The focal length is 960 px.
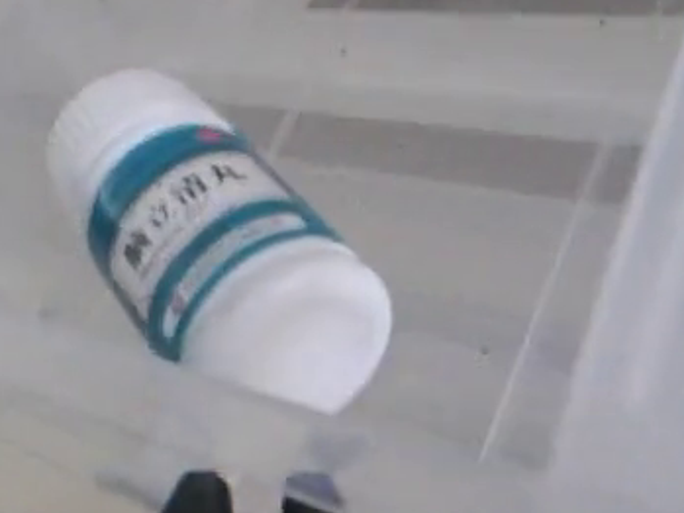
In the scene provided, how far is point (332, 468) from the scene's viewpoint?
0.113 m

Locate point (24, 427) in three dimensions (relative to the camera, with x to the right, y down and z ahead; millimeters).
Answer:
(-138, 75, 411)

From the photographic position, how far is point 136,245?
0.157 m

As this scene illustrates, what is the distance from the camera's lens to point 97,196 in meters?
0.167

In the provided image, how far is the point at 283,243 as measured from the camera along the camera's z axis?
0.147 meters

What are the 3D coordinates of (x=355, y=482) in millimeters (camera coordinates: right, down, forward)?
(2, 26, 111)

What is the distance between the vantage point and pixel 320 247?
147 mm

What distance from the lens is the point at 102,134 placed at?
172 mm

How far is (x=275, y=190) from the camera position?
0.159 m

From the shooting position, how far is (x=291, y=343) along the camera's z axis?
5.66 inches

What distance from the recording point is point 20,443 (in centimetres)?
40.7
